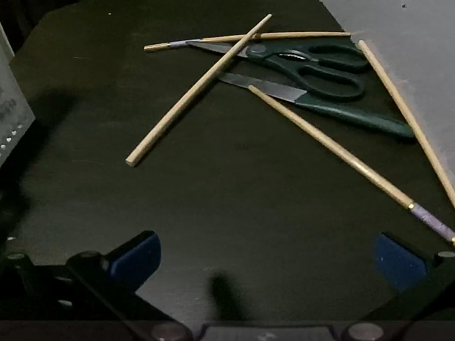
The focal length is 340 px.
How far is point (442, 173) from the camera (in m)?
0.226
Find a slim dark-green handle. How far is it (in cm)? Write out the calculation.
Pixel: (352, 115)
Edge pixels: (297, 98), (413, 133)
Apparent size = sqrt((413 - 297)**2 + (133 - 98)**2) = 121 px
True size ~ 10.3 cm
Depth = focal length * true size / apparent size = 340 * 10.3 / 121 = 28.9 cm
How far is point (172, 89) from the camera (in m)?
0.311
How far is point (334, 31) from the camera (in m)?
0.375
